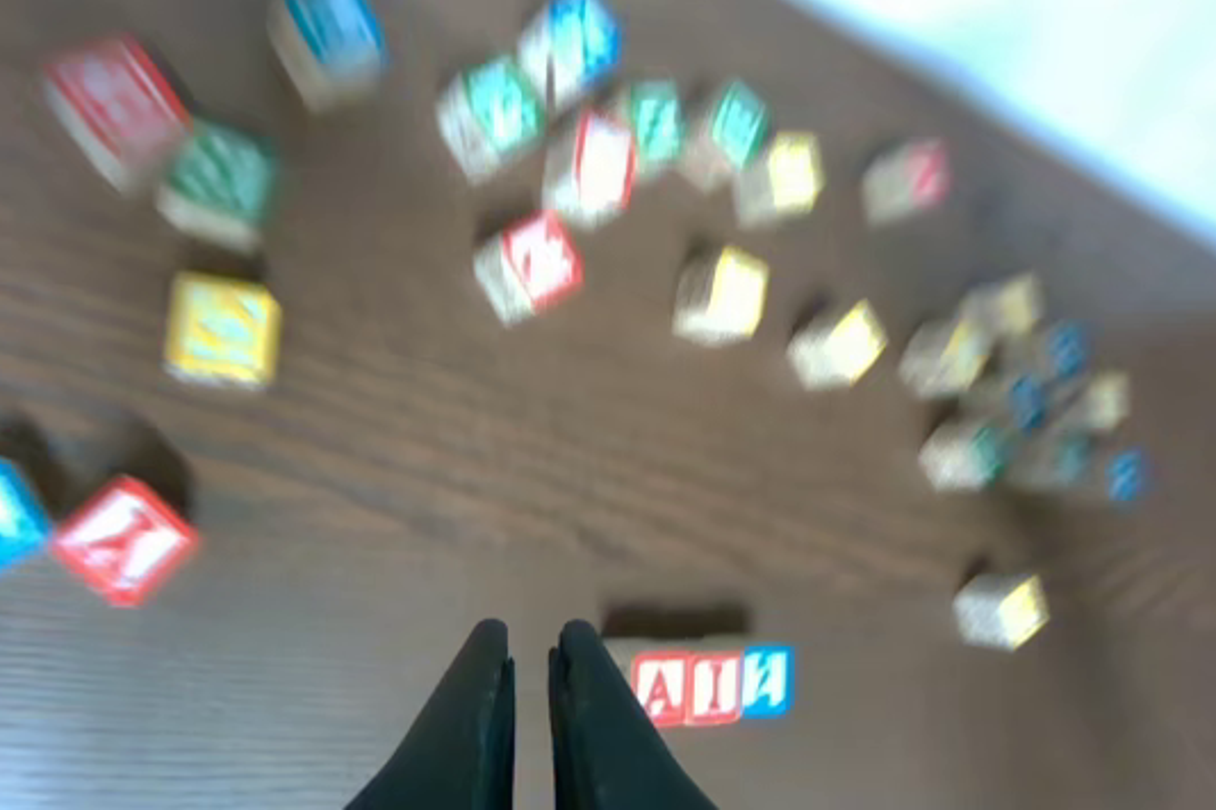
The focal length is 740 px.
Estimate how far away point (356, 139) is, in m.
0.309
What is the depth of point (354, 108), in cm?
31.0
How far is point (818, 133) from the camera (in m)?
0.444
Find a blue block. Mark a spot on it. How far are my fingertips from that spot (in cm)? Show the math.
Where the fingertips would meet: pixel (519, 663), depth ≈ 9.5 cm
Blue block: pixel (766, 676), depth ≈ 34.4 cm
Ahead = object depth - fingertip depth = 34.4 - 9.5 = 24.9 cm
Right of the fingertips ≈ 11.3 cm
Down from the fingertips ≈ 9.5 cm
Total distance = √(ahead² + right² + down²) = √(24.9² + 11.3² + 9.5²) = 28.9 cm
